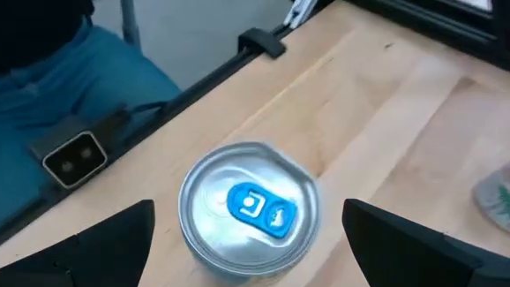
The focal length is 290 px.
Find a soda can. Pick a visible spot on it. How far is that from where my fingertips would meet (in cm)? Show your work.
Where the fingertips would meet: pixel (252, 209), depth ≈ 10.9 cm
Soda can: pixel (250, 200), depth ≈ 10.5 cm
Forward = object depth - fingertip depth = 10.5 - 10.9 = -0.4 cm
Right of the fingertips ≈ -0.1 cm
Down from the fingertips ≈ -0.4 cm
Total distance = √(forward² + right² + down²) = √((-0.4)² + (-0.1)² + (-0.4)²) = 0.6 cm
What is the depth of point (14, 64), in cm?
52.7
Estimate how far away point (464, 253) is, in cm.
6.4
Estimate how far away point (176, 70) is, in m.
1.51
